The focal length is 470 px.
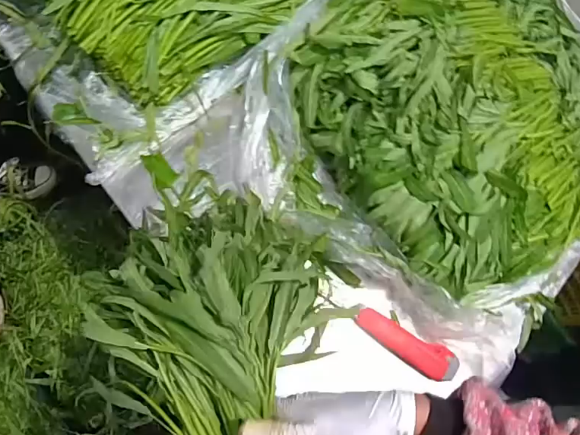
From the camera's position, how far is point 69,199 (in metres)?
1.04

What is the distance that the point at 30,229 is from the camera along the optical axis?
0.99 m

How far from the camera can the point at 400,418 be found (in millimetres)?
308

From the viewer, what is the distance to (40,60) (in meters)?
0.57

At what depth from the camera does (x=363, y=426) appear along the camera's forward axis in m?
0.30

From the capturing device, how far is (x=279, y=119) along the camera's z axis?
0.55 m

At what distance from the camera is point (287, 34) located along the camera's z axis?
541 mm

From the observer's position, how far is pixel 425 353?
1.628 ft

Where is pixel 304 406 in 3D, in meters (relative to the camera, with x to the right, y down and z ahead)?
(0.012, 0.139, 0.327)

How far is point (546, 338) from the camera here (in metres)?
1.09
